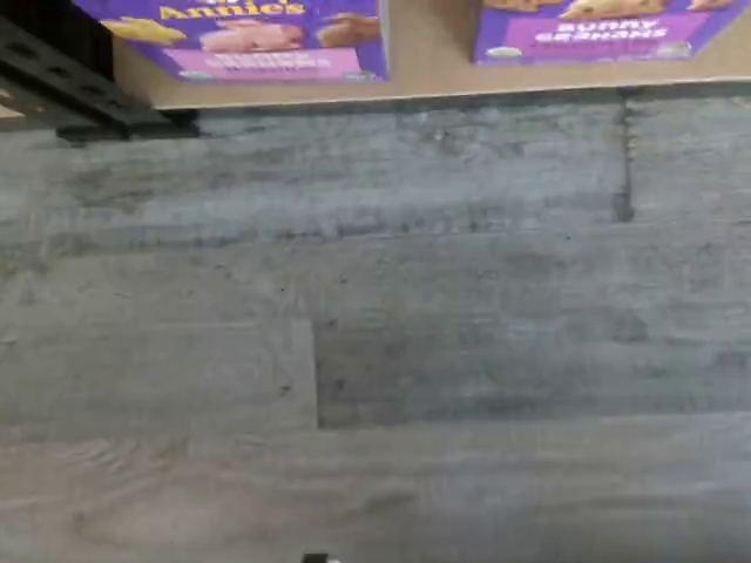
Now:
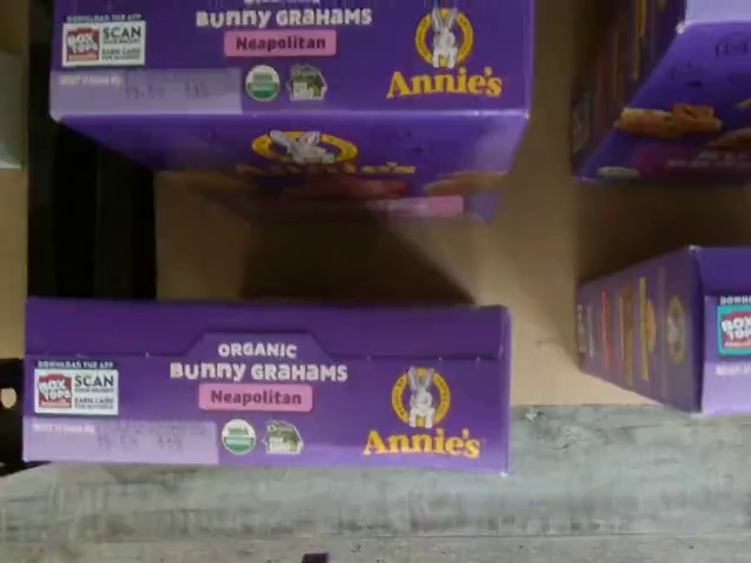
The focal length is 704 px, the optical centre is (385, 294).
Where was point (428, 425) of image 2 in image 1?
out of view
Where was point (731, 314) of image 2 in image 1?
out of view
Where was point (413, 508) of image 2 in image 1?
[340, 217]
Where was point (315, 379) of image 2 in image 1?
out of view
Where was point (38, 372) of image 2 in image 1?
out of view
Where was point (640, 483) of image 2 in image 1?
[526, 188]
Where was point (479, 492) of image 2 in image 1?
[394, 202]
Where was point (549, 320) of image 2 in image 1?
[446, 22]
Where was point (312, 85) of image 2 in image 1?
out of view
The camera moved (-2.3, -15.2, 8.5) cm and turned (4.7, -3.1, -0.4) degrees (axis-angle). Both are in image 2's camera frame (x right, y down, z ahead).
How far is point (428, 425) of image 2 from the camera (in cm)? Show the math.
Match in image 1: out of view, so can't triangulate
Depth: about 18.8 cm
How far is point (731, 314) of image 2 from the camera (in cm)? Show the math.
Match in image 1: out of view, so can't triangulate
Depth: about 18.1 cm
